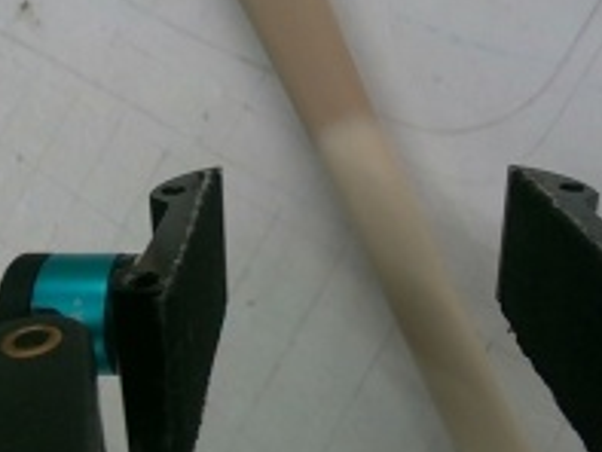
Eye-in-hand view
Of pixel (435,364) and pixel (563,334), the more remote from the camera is pixel (435,364).
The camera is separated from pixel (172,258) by three inches.
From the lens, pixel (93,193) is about seven inches away.
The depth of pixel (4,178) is eight inches.
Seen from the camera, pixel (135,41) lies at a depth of eight inches.
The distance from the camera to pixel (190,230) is three inches.
